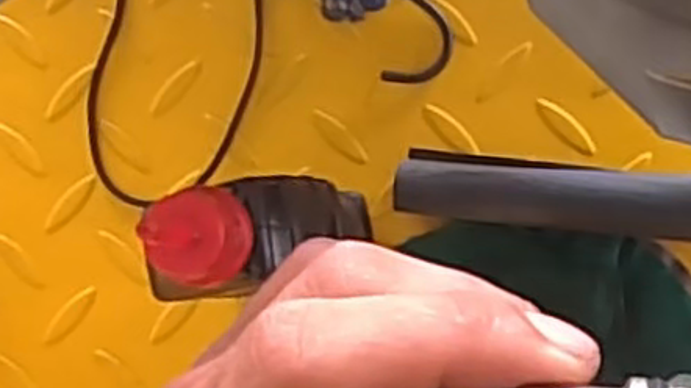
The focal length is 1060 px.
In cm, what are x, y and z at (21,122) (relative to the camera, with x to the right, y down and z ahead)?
(-12.3, -2.7, 41.5)

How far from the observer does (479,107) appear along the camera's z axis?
38.7cm

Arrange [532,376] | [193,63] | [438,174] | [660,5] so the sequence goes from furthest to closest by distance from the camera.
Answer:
[193,63] → [438,174] → [660,5] → [532,376]

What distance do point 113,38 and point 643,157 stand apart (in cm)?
20.5

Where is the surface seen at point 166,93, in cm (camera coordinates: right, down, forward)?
(-6.8, -3.8, 41.0)

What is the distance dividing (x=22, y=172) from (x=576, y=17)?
0.219 m

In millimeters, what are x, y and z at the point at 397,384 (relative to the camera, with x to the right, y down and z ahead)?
(8, 29, 163)

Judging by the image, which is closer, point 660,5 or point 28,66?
point 660,5

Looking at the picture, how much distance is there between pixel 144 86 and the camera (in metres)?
0.412

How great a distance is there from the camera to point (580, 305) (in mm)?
360

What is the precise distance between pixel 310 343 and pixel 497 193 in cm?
21.1

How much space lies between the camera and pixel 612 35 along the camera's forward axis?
1.068 feet

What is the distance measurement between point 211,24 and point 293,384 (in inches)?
10.53

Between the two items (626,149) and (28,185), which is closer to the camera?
(626,149)

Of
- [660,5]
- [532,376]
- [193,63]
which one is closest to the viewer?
[532,376]

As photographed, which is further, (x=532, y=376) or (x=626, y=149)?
(x=626, y=149)

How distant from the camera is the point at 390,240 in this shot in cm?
38.6

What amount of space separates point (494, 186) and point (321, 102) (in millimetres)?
75

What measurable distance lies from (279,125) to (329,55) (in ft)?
0.105

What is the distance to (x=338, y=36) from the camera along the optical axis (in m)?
0.392

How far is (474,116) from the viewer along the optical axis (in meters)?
0.386

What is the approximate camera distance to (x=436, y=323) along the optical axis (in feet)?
0.542

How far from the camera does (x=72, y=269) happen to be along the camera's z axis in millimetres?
410
